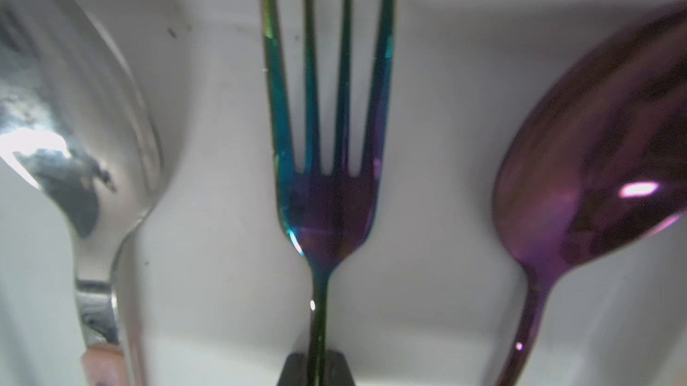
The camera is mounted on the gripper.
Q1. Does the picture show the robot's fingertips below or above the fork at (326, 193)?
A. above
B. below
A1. B

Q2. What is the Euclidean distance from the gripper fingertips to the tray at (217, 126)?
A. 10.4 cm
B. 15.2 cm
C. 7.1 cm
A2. C

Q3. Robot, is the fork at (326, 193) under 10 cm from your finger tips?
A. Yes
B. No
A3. A

